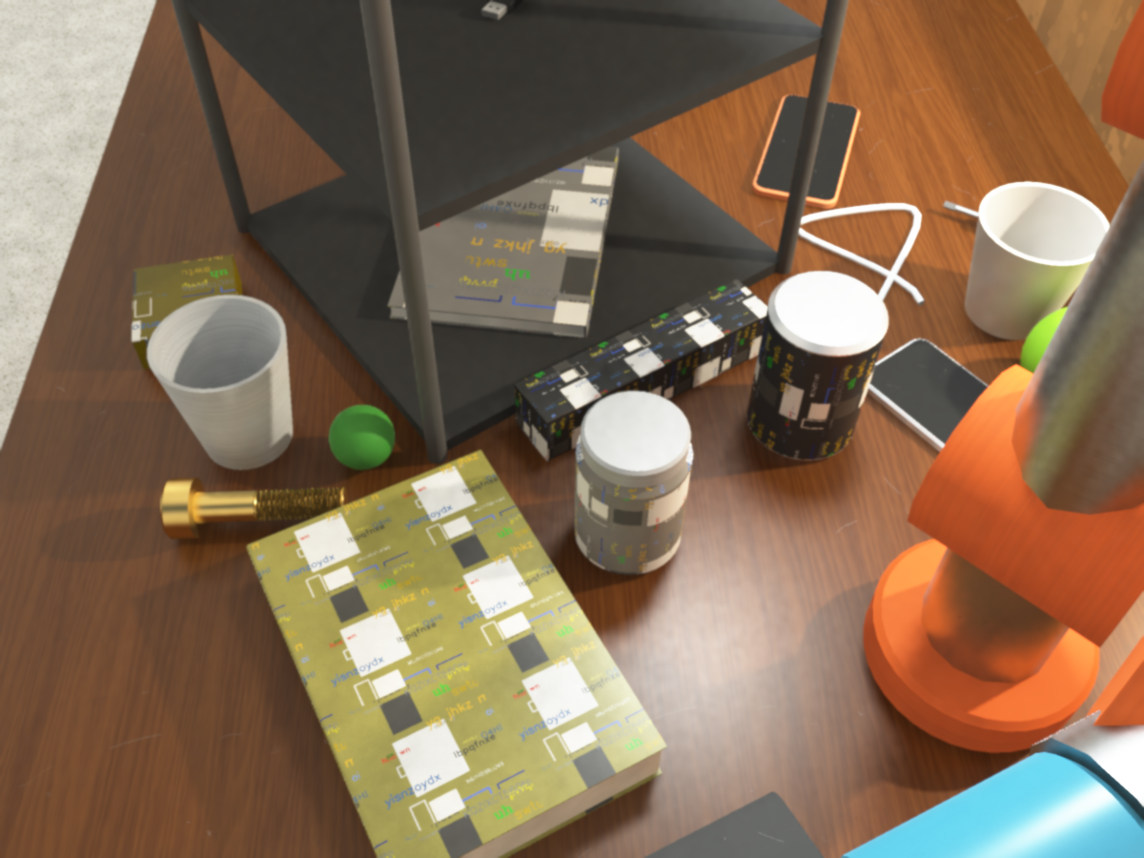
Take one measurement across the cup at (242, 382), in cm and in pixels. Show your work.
Actual span ≈ 11.2 cm
Endpoints: (189, 303), (286, 447)
Span in pixels = √((286 - 189)² + (447 - 303)²) = 174 px
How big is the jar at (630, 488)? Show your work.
Actual span ≈ 11.4 cm
Endpoints: (624, 573), (639, 392)
Span in pixels = √((639 - 624)² + (573 - 392)²) = 182 px
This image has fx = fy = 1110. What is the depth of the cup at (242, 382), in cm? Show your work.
Depth = focal length · actual span / span in pixels = 1110 · 11.2 / 174 = 71.4 cm
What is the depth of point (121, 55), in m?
2.58
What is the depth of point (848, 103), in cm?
101.5
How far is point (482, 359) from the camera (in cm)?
79.0
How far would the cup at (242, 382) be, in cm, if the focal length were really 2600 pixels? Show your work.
Depth = focal length · actual span / span in pixels = 2600 · 11.2 / 174 = 167.4 cm
